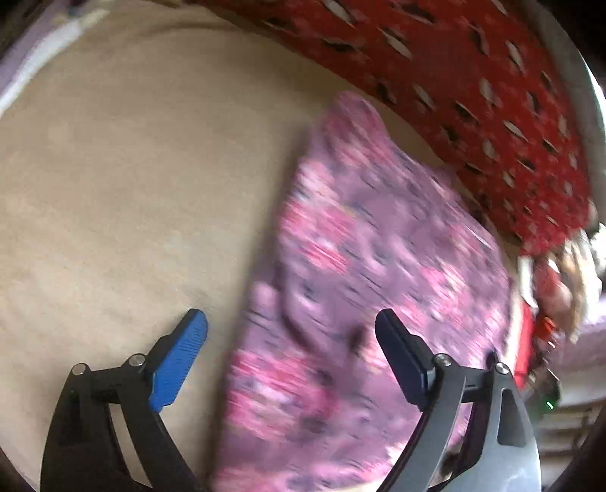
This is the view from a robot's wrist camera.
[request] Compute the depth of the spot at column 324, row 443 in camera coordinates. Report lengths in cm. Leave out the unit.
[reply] 8.8
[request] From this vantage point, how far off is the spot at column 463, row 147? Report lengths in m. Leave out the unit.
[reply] 0.268
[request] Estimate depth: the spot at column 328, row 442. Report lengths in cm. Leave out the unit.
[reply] 8.9
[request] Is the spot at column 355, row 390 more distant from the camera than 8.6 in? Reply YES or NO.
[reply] NO
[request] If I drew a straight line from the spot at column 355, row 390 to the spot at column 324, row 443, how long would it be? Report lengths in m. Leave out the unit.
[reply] 0.035
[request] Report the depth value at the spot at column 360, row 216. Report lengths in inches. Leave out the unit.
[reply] 5.1
